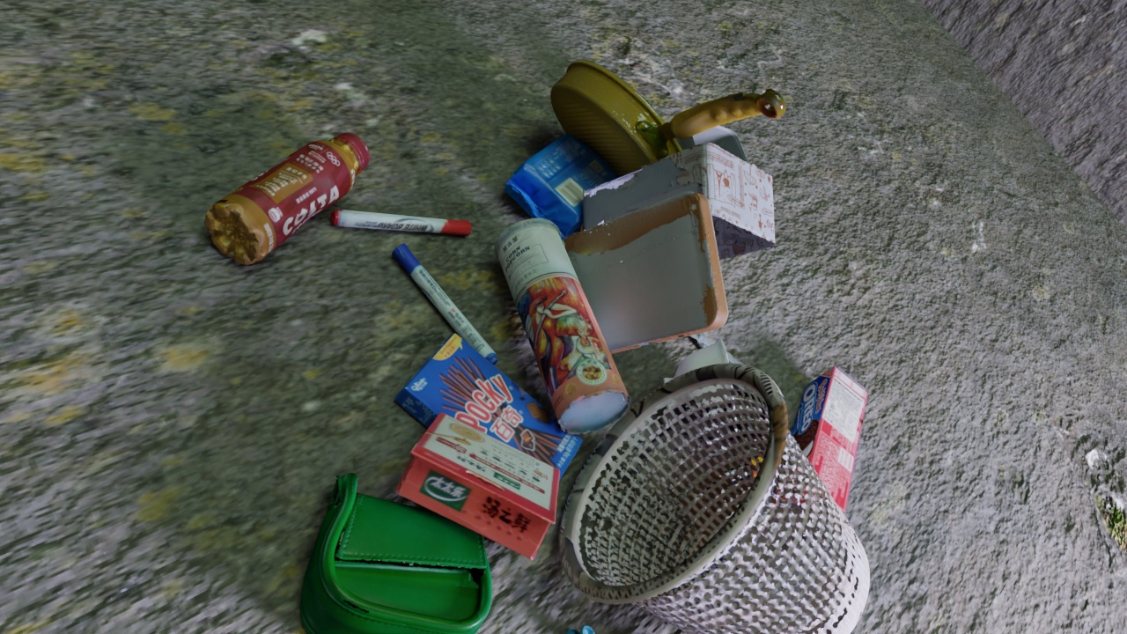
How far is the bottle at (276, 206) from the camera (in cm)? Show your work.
Edges: (214, 246), (367, 148)
Physical span across the line of sight ≈ 16.3 cm
Apparent span = √((367 - 214)² + (246 - 148)²) = 182 px
Focal length ≈ 810 px
Depth = focal length × physical span / apparent span = 810 × 16.3 / 182 = 72.5 cm
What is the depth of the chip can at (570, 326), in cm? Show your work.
Edges: (515, 222), (602, 428)
Physical span across the line of sight ≈ 21.5 cm
Apparent span = √((602 - 515)² + (428 - 222)²) = 224 px
Depth = focal length × physical span / apparent span = 810 × 21.5 / 224 = 77.7 cm
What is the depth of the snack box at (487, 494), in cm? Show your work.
Edges: (411, 449), (555, 519)
Physical span across the line of sight ≈ 12.1 cm
Apparent span = √((555 - 411)² + (519 - 449)²) = 160 px
Depth = focal length × physical span / apparent span = 810 × 12.1 / 160 = 61.3 cm
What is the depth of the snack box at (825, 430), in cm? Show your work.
Edges: (857, 381), (834, 501)
Physical span across the line of sight ≈ 13.9 cm
Apparent span = √((857 - 834)² + (501 - 381)²) = 122 px
Depth = focal length × physical span / apparent span = 810 × 13.9 / 122 = 92.3 cm
